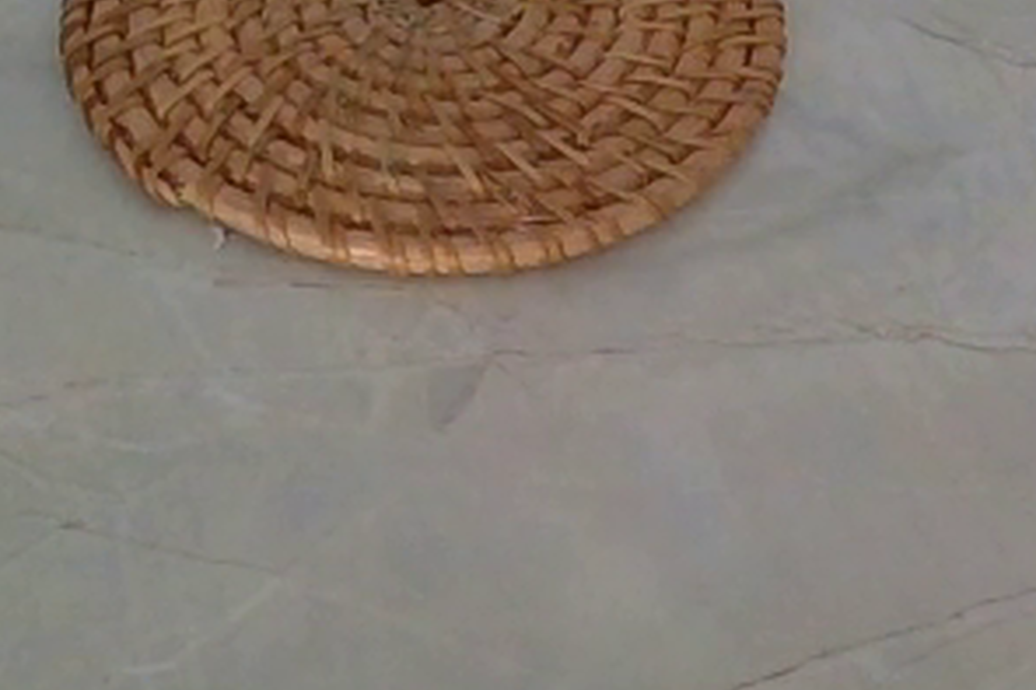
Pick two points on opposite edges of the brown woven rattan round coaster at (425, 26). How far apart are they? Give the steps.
Physical size ≈ 10.7 cm
Edge pixels: (57, 31), (785, 31)
Apparent size = 785 - 57 = 728 px
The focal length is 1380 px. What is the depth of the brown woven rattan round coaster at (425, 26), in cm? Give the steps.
Distance from the camera = focal length × physical size / apparent size = 1380 × 10.7 / 728 = 20.3 cm
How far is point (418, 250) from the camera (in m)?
0.179
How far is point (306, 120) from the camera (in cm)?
19.0
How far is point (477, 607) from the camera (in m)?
0.154
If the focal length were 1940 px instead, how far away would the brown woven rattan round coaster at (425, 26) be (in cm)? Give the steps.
Distance from the camera = focal length × physical size / apparent size = 1940 × 10.7 / 728 = 28.5 cm
